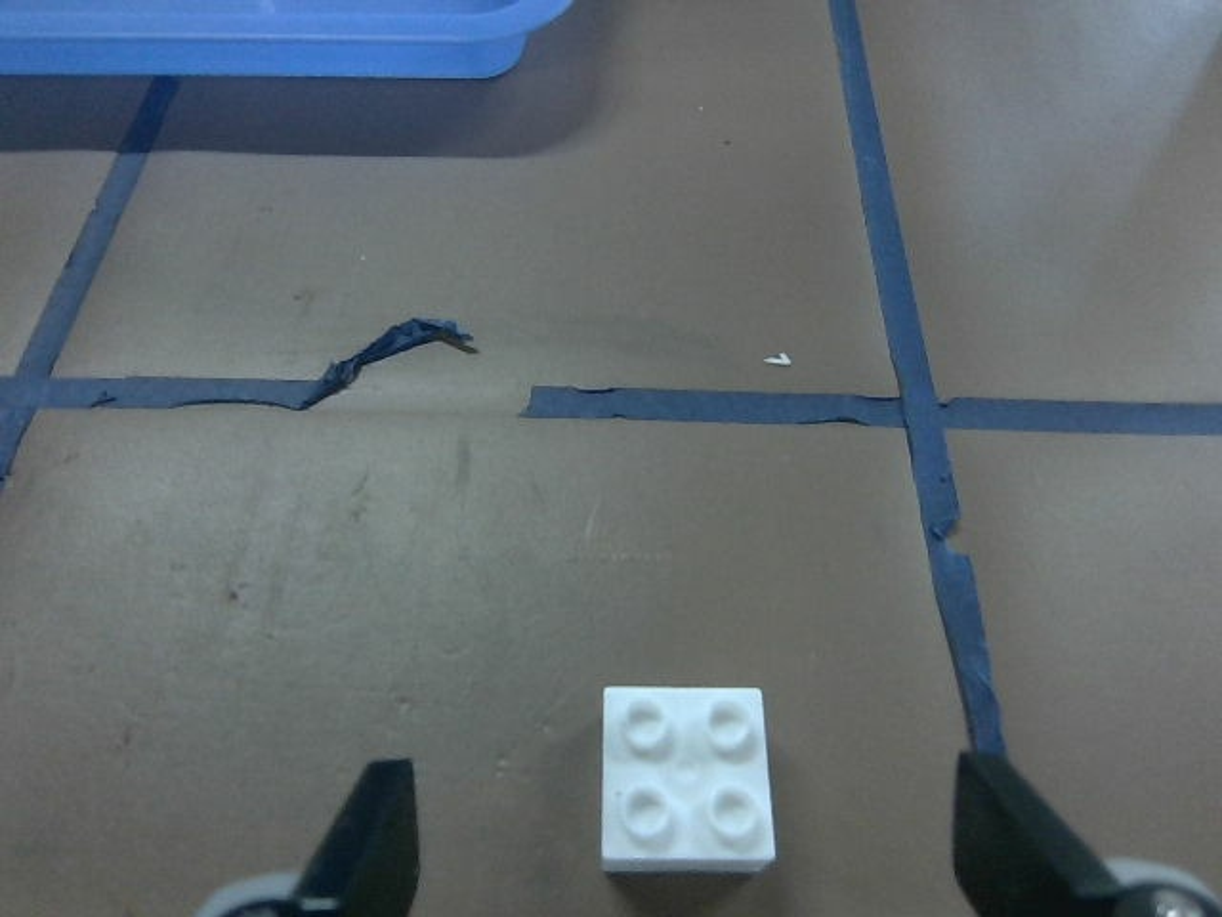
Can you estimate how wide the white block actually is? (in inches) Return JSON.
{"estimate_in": 1.2}
